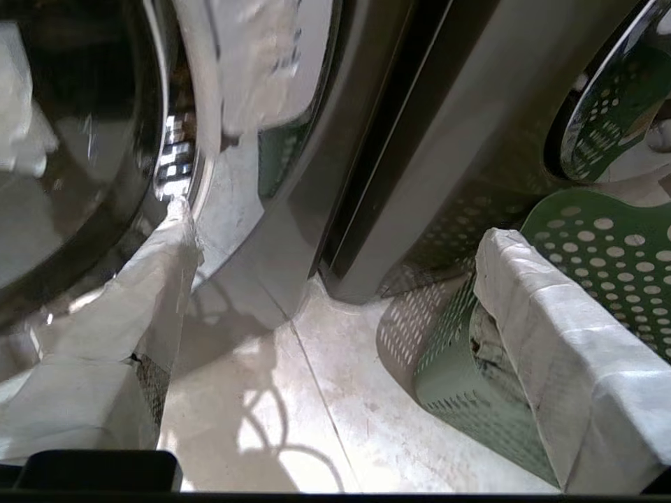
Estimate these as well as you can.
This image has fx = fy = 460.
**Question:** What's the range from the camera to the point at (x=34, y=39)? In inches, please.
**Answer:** 5.4 in

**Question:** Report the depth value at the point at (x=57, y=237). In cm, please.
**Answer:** 22.5 cm

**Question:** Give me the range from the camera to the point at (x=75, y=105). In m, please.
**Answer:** 0.165 m

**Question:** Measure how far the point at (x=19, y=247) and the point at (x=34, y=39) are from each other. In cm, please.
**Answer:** 12.1 cm

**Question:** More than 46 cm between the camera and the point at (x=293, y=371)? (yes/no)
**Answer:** Yes

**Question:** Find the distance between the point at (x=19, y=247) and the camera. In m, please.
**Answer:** 0.217 m

